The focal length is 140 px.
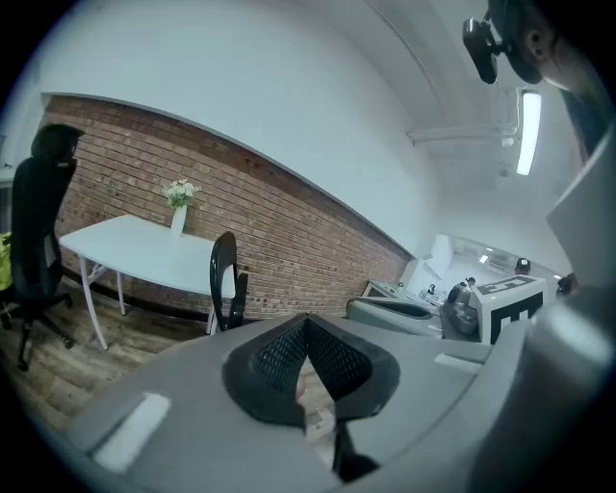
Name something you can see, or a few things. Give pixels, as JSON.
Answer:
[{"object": "black office chair", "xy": [38, 241]}, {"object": "thin chair", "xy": [224, 282]}]

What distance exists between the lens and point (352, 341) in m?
0.07

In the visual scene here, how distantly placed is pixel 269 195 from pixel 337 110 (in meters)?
0.91

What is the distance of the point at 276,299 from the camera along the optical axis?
1354 mm

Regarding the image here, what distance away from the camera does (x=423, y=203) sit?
205.8 centimetres

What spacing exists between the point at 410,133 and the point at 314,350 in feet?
8.06

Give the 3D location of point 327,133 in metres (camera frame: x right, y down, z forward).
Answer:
(0.159, -0.843, 0.961)

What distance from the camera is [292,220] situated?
47.23 inches

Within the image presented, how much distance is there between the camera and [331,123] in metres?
0.95

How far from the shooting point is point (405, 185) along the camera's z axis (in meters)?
1.65

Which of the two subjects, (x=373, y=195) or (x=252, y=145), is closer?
(x=252, y=145)

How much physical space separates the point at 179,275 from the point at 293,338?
24.30 inches

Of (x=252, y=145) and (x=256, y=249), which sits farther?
(x=256, y=249)

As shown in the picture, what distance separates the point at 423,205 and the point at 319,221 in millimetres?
2136

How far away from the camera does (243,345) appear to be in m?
0.06

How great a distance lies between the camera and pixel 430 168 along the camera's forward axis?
77.30 inches

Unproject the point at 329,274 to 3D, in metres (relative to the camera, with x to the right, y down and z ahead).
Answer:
(0.254, 0.365, 1.606)

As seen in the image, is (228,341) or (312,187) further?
(312,187)
